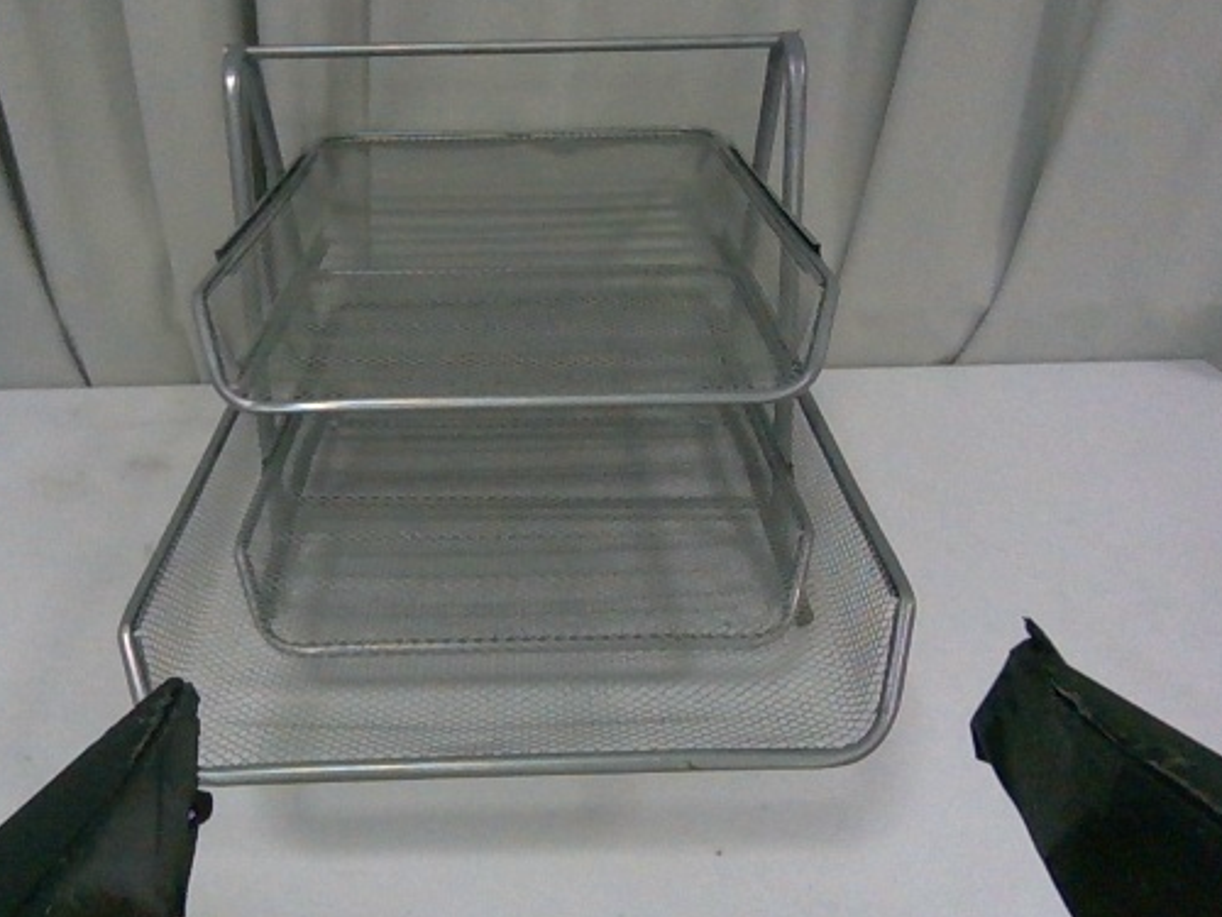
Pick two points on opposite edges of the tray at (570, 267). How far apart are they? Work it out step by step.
Real span ≈ 25.0 cm
Opposite edges: (208, 276), (821, 263)
Apparent span = √((821 - 208)² + (276 - 263)²) = 613 px
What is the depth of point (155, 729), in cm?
8.8
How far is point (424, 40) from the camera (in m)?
0.603
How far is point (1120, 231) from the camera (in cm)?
64.7
